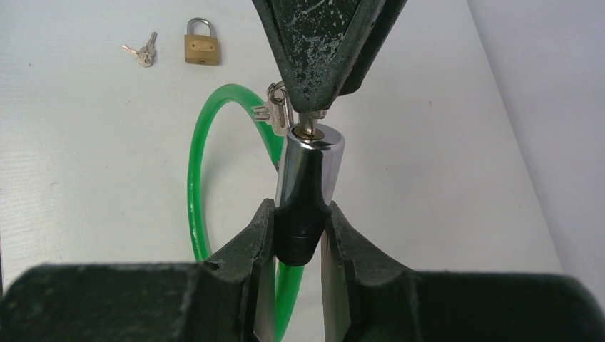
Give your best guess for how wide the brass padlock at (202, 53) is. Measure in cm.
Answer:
3.6cm.
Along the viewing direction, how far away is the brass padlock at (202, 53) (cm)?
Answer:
34.7cm.
